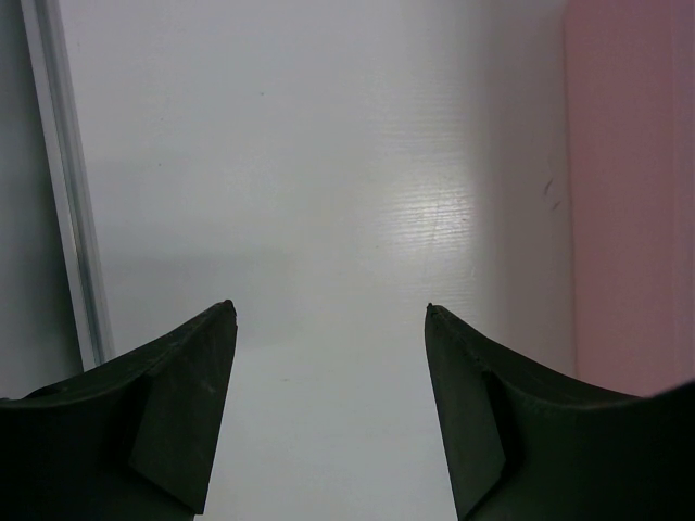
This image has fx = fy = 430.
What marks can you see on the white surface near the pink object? There are a couple of small dark scuff marks on it.
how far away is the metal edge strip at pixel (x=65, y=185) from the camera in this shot 0.308 meters
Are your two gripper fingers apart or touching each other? apart
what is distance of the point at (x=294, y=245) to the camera 0.324 meters
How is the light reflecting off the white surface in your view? A soft, bright glare spot shows right of centre, while the rest of the surface looks fairly dim.
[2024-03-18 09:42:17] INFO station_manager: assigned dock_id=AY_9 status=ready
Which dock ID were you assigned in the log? AY_9
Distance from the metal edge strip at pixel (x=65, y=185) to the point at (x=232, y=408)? 0.209 meters
